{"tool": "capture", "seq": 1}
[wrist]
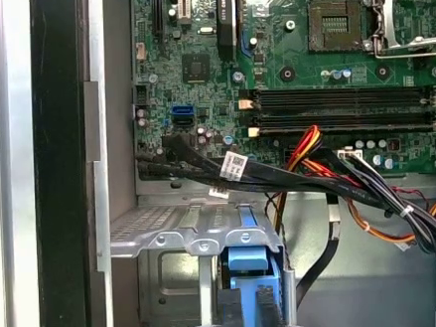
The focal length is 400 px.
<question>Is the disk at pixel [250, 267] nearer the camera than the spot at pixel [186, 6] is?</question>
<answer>Yes</answer>
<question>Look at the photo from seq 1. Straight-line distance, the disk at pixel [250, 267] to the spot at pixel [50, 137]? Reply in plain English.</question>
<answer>The distance of the disk at pixel [250, 267] from the spot at pixel [50, 137] is about 9.6 cm.</answer>
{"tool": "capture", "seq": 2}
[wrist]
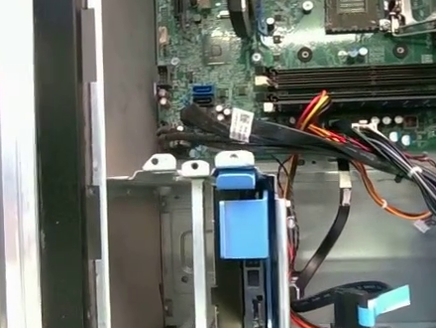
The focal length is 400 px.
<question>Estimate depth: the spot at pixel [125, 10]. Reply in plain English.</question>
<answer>Seen from the camera, the spot at pixel [125, 10] lies at a depth of 27.4 cm.</answer>
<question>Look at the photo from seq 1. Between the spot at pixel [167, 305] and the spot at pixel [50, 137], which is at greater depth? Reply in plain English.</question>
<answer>Of the spot at pixel [167, 305] and the spot at pixel [50, 137], the more remote from the camera is the spot at pixel [167, 305].</answer>
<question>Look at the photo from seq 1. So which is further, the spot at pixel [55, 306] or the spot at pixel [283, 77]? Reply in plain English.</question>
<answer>Of the spot at pixel [55, 306] and the spot at pixel [283, 77], the one farther from the camera is the spot at pixel [283, 77].</answer>
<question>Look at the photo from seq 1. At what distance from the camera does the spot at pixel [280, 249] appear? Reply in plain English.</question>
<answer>The spot at pixel [280, 249] is at a depth of 18.2 cm.</answer>
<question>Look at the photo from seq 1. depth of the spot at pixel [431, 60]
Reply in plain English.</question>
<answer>The estimated depth of the spot at pixel [431, 60] from the camera is 30.1 cm.</answer>
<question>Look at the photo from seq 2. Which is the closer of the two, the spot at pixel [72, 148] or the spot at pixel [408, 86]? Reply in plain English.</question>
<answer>Between the spot at pixel [72, 148] and the spot at pixel [408, 86], the one more in the foreground is the spot at pixel [72, 148].</answer>
